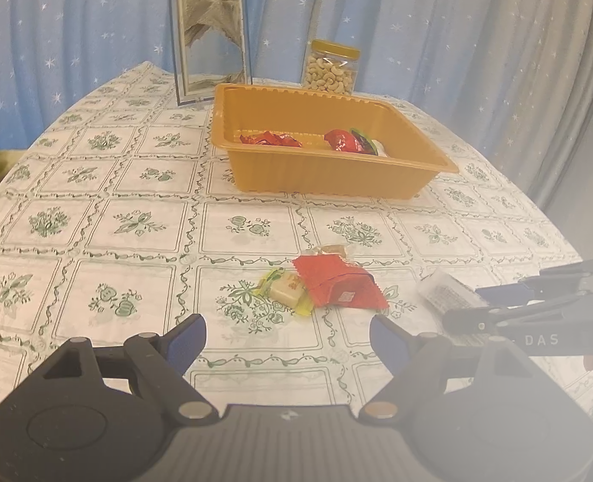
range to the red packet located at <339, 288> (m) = 0.217
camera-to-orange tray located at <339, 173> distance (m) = 0.316
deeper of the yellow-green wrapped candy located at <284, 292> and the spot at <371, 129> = spot at <371, 129>
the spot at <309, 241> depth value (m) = 0.282
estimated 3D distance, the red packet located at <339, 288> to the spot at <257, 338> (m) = 0.065
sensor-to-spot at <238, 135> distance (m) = 0.426
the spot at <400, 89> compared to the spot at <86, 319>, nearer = spot at <86, 319>
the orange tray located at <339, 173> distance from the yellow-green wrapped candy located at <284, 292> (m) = 0.151
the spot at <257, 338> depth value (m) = 0.200
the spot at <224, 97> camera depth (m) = 0.359
